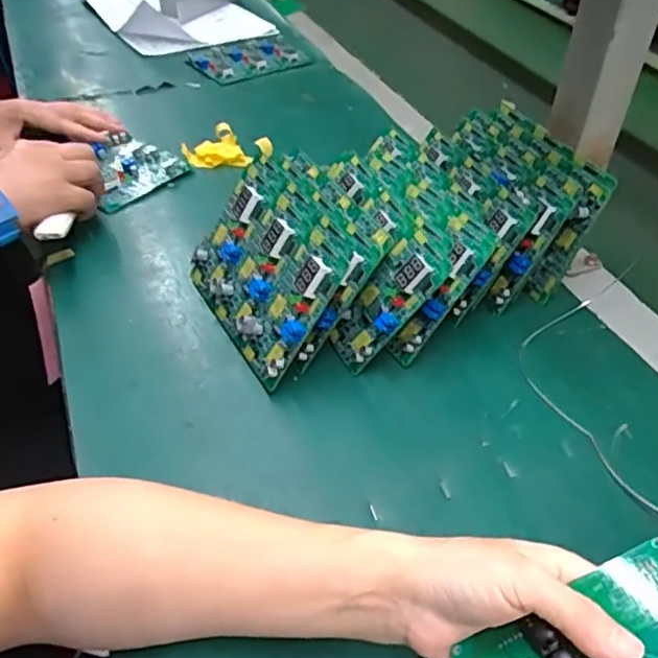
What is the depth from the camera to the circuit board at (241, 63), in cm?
84.3
